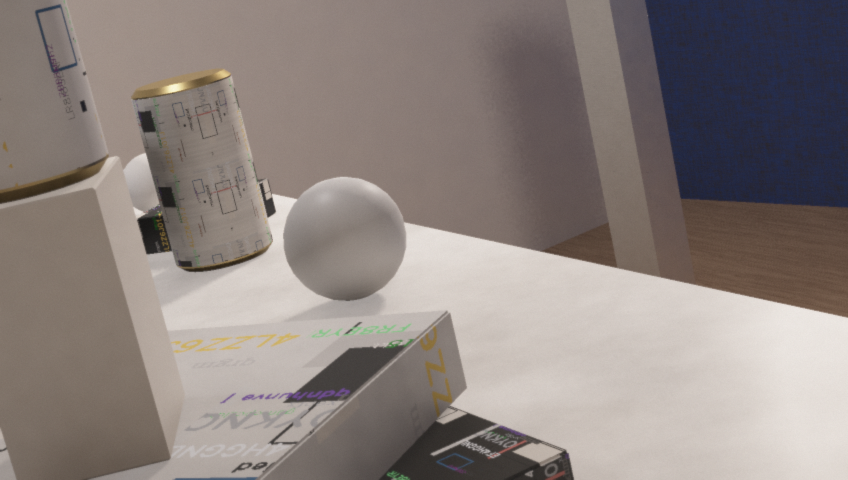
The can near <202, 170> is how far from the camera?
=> The distance from the camera to the can near <202, 170> is 874 millimetres.
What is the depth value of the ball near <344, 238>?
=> The distance from the camera to the ball near <344, 238> comes out to 714 millimetres.
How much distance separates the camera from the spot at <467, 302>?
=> From the viewpoint of this photo, the spot at <467, 302> is 700 millimetres away.
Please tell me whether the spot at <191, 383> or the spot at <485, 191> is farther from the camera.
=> Of the spot at <191, 383> and the spot at <485, 191>, the one with the larger depth is the spot at <485, 191>.
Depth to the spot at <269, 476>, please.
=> From the viewpoint of this photo, the spot at <269, 476> is 419 millimetres away.
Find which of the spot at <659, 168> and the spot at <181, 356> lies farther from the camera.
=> From the camera's viewpoint, the farther of the spot at <659, 168> and the spot at <181, 356> is the spot at <659, 168>.
